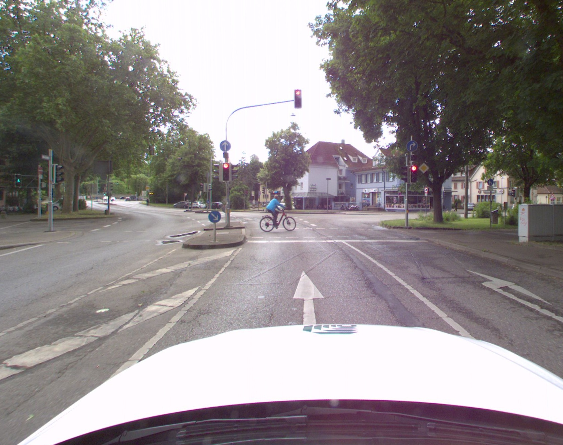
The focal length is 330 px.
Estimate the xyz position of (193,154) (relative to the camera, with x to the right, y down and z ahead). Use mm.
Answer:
(-19415, -15472, 77146)

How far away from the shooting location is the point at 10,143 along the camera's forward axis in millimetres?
34439

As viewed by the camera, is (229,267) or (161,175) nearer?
(229,267)

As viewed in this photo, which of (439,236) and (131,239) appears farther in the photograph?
(131,239)

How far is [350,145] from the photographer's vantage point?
238 ft

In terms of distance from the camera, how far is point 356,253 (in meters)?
9.26

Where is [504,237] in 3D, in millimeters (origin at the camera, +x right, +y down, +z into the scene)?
(9298, 668, 12655)

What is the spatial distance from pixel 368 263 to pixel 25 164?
3797cm

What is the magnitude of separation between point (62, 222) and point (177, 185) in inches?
2209

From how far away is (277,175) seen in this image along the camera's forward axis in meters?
46.1

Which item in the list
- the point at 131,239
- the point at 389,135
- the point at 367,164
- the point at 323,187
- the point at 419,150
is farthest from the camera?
the point at 323,187

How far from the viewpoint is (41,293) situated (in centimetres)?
630

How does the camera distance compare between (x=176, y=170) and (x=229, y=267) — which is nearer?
(x=229, y=267)

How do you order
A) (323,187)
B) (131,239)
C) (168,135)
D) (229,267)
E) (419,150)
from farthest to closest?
(323,187) > (168,135) > (419,150) > (131,239) > (229,267)

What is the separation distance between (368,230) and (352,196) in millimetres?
52437

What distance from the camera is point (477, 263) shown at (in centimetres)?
761

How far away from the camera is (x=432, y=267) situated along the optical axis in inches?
279

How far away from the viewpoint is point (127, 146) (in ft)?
129

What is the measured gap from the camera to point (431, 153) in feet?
65.4

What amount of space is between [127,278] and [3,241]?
10.4 m

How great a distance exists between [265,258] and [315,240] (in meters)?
3.88

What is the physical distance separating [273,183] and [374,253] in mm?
37705

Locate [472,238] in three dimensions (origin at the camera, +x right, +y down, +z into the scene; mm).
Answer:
(7610, 648, 12285)
